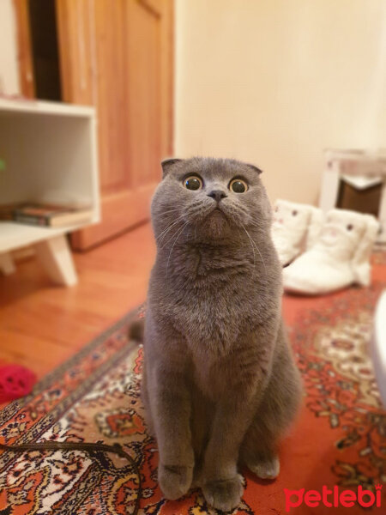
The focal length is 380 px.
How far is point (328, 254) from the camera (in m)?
1.06
